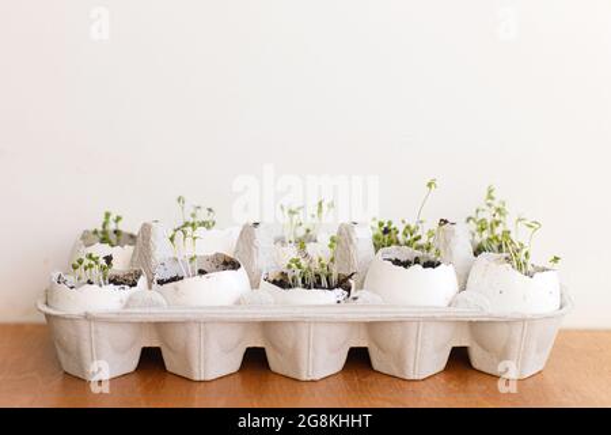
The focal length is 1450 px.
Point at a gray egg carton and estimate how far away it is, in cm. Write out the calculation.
Location: (303, 337)
Edge pixels: (54, 341), (556, 333)
Span in pixels = √((556 - 54)² + (341 - 333)²) = 502 px
Physical span ≈ 23.4 cm
Depth = focal length × physical span / span in pixels = 1450 × 23.4 / 502 = 67.6 cm
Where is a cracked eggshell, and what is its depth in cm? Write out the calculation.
Location: (90, 297)
Edge pixels: (46, 299), (145, 287)
Span in pixels = √((145 - 46)² + (299 - 287)²) = 100 px
Physical span ≈ 4.6 cm
Depth = focal length × physical span / span in pixels = 1450 × 4.6 / 100 = 66.7 cm
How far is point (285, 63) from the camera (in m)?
0.751
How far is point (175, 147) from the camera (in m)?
0.758
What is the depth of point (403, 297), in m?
0.682
